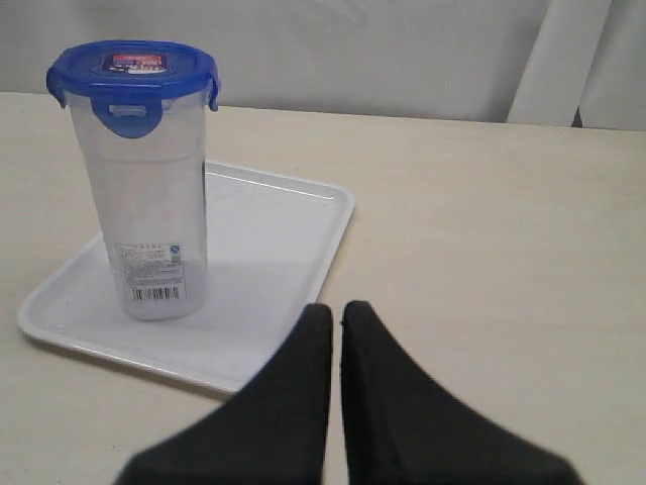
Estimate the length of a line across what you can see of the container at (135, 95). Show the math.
Physical size ≈ 18.8 cm
Edges: (132, 40), (132, 316)
Size in pixels = 316 − 40 = 276 px
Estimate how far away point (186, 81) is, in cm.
26.3
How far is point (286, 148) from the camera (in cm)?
60.2
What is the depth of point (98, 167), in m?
0.285
